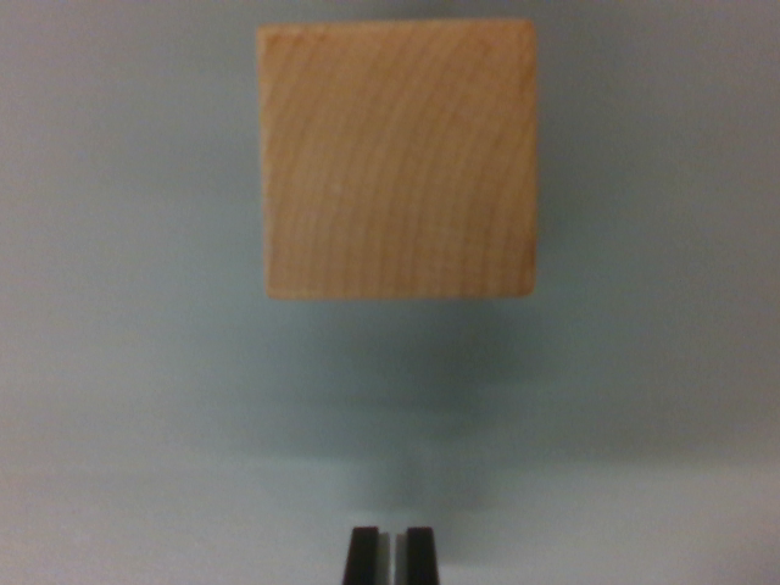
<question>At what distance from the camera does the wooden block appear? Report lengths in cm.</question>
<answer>12 cm</answer>
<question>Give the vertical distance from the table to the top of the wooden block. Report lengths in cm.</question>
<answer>4 cm</answer>
